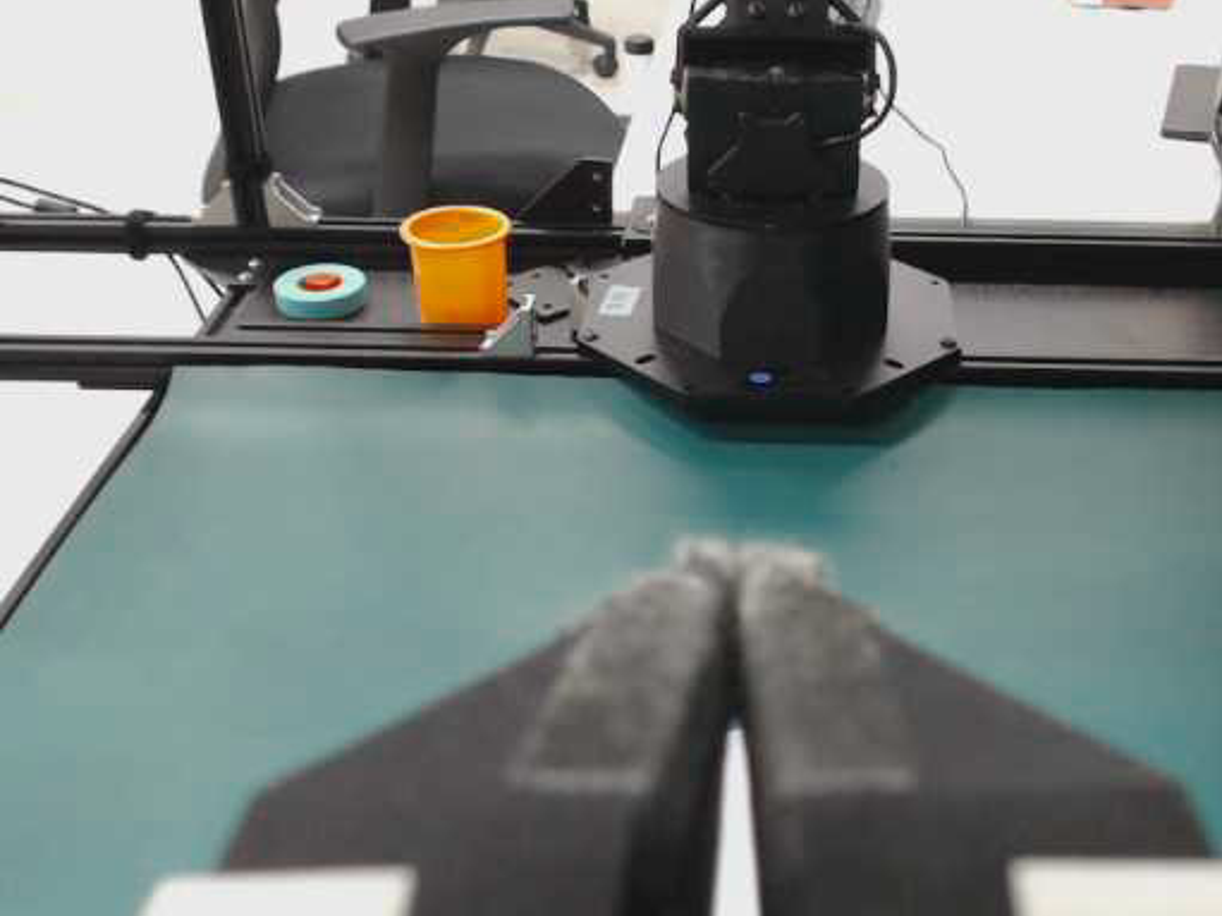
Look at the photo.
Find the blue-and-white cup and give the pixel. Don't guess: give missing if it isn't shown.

missing

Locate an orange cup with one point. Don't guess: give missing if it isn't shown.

column 457, row 261

